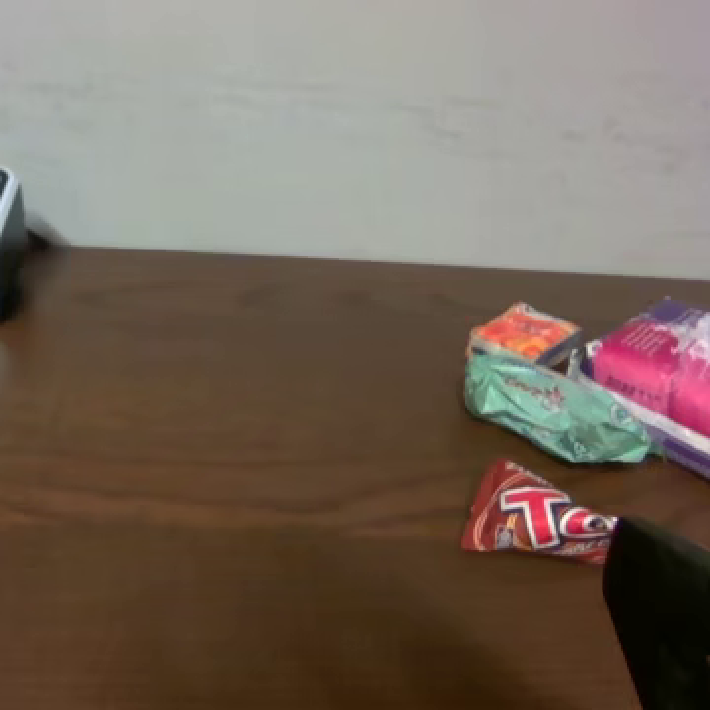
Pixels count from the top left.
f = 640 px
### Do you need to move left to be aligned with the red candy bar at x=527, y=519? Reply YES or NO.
NO.

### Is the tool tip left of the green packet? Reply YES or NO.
YES.

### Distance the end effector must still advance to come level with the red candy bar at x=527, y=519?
Roughly 17.5 cm.

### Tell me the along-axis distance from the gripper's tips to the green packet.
Roughly 26.0 cm.

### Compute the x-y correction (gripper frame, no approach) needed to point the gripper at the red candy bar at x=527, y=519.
12.3 cm to the right, 13.0 cm down.

